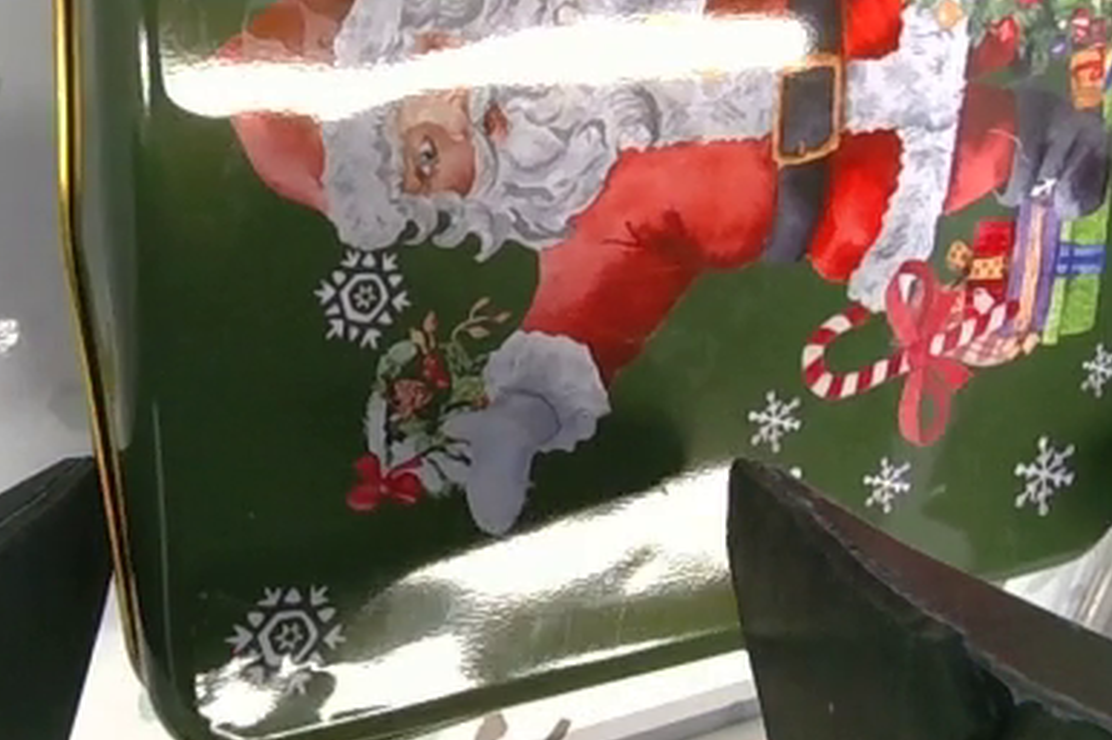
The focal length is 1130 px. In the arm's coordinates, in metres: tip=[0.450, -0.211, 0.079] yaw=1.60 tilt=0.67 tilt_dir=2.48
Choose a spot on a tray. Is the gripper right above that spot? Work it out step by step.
Tray: pixel (445, 315)
Where the gripper would land: (417, 479)
Error right in the picture ≈ 0.001 m
Error up in the picture ≈ 0.025 m
Picture right, in the arm's axes = (cos(yaw), sin(yaw)) = (cos(1.60), sin(1.60)) = (-0.029, 1.000)
Picture up, in the arm's axes = (-sin(yaw), cos(yaw)) = (-1.000, -0.029)
Move = error right × picture right + error up × picture up = 0.001 × (-0.029, 1.000) + 0.025 × (-1.000, -0.029) = (-0.025, 0.000) m
Goal = tip + move = (0.450, -0.211) + (-0.025, 0.000) = (0.425, -0.211) m
Length of the move = √((-0.025)² + 0.000²) = 0.025 m
Lined up (within 0.02 m)? 0.025 ≥ 0.02, so no
